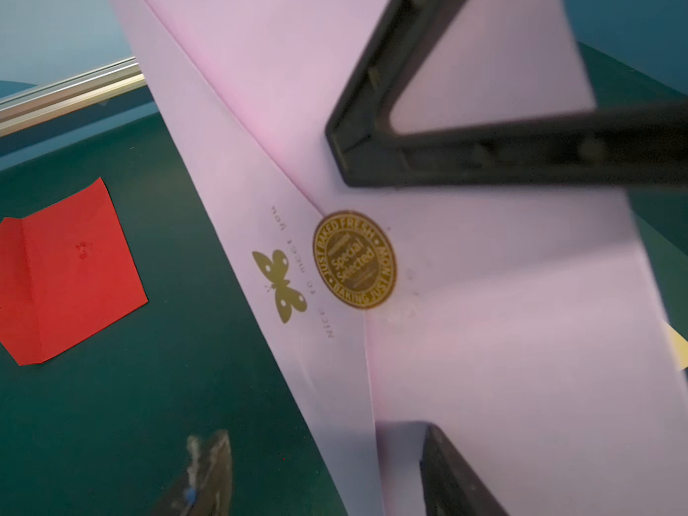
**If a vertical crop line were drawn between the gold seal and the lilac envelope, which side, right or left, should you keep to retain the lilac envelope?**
right

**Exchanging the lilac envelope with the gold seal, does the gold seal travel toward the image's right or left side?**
right

